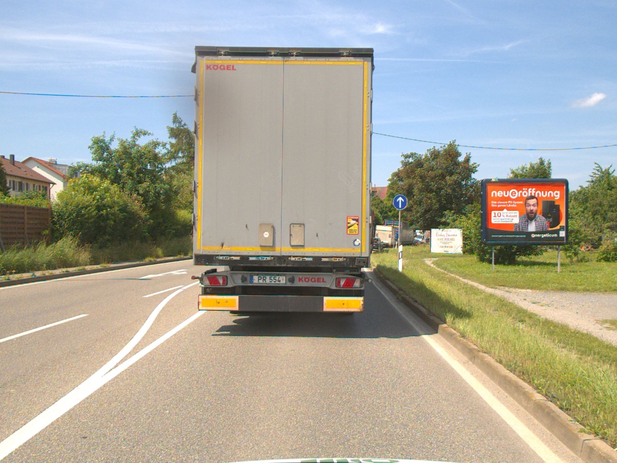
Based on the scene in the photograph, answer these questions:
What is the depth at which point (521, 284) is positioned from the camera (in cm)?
2325

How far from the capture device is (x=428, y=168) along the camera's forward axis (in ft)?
169

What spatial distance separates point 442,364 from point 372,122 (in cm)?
339

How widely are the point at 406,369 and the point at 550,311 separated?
31.9ft

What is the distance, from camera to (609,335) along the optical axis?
38.5ft

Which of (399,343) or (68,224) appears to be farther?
(68,224)

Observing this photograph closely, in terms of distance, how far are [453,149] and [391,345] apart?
44472 mm

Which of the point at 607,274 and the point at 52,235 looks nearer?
the point at 52,235

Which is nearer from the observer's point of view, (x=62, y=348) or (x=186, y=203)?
(x=62, y=348)

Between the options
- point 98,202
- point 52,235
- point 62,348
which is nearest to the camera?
point 62,348

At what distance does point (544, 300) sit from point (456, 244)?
27650 mm

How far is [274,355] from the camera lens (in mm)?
7653

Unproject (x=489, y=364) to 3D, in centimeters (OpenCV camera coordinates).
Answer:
(197, 137, 673)

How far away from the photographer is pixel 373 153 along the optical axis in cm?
886

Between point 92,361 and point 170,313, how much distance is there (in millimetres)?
4146

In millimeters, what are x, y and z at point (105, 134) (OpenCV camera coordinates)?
(-10480, -4789, 32250)

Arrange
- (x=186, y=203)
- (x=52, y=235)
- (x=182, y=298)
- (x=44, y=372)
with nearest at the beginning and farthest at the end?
(x=44, y=372), (x=182, y=298), (x=52, y=235), (x=186, y=203)

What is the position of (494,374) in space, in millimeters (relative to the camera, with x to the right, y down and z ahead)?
(1976, 1442, 6575)

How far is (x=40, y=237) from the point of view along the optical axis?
882 inches

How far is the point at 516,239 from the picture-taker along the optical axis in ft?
91.6

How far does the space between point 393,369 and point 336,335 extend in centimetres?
227

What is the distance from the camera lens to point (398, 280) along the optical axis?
17435 mm

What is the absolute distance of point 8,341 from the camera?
27.7ft
